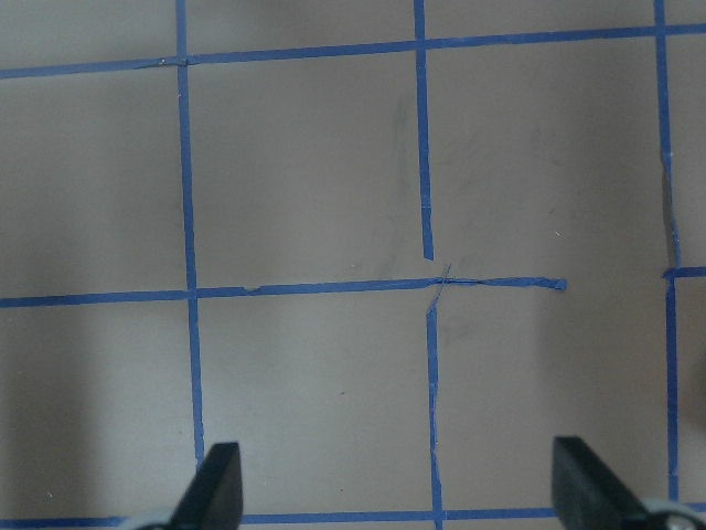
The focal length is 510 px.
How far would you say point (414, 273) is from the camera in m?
0.519

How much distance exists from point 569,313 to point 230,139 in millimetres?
386

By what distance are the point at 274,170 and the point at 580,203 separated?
1.015ft

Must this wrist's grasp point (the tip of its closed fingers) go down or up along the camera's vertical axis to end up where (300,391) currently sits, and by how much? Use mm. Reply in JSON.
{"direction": "down", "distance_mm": 70}

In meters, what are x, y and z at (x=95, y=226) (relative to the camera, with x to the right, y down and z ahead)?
(-0.270, -0.042, 0.533)

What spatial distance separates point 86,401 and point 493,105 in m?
0.519

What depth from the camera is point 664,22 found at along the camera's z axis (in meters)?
0.502

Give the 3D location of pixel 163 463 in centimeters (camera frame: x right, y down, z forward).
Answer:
(-19.9, 20.5, 53.5)

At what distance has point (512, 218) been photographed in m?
0.513

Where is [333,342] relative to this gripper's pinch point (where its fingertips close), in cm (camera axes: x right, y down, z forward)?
(-3.3, 2.0, 36.3)

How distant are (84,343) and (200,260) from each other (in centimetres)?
15.2

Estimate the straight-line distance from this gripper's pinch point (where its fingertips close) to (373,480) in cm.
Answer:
39.8

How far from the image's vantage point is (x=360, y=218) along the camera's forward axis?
0.520m

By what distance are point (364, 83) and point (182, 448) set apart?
16.54 inches

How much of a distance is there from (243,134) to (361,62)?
0.140 metres

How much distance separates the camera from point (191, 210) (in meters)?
0.528

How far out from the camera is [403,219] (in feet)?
1.699

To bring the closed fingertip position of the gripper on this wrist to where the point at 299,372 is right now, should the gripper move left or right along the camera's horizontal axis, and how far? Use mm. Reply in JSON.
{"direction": "left", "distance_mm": 69}

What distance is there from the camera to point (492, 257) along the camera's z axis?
0.514 meters

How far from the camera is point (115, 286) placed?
1.749 feet

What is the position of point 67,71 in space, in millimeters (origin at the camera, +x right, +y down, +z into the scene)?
(-298, -204, 531)

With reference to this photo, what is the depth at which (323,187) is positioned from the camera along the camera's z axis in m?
0.521
